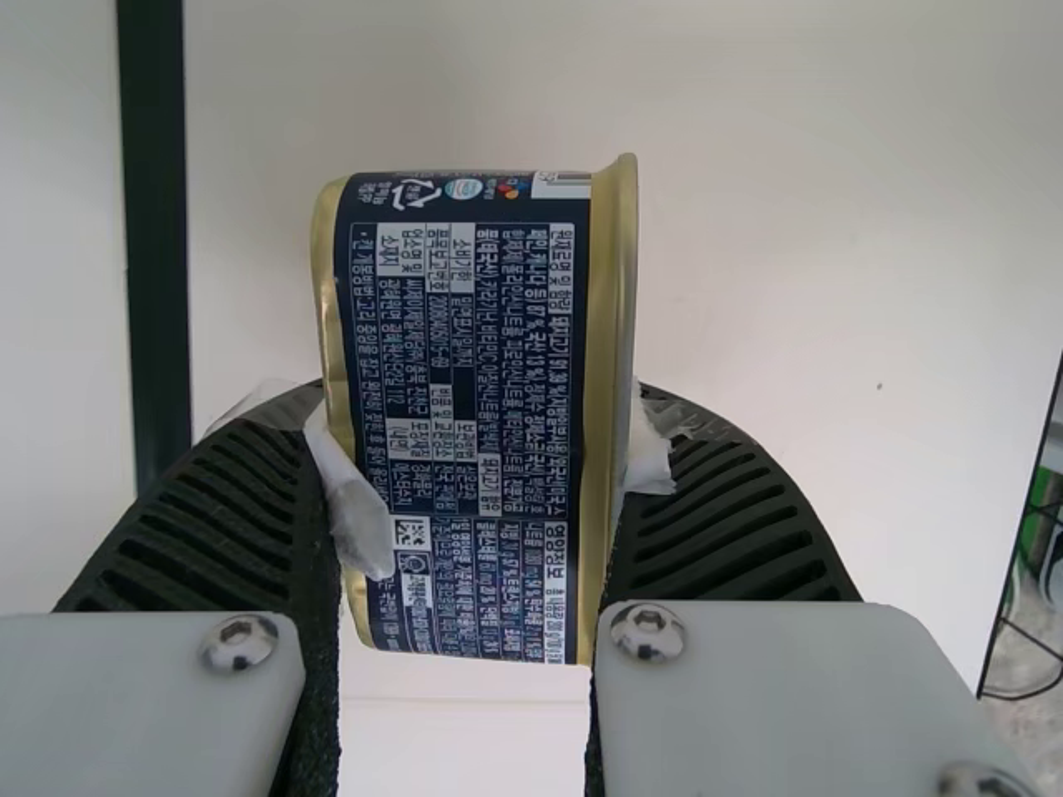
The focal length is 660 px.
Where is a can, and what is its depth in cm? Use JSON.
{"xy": [474, 291], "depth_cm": 9.5}
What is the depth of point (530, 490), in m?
0.102
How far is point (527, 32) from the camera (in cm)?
19.8
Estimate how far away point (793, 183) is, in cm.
21.5
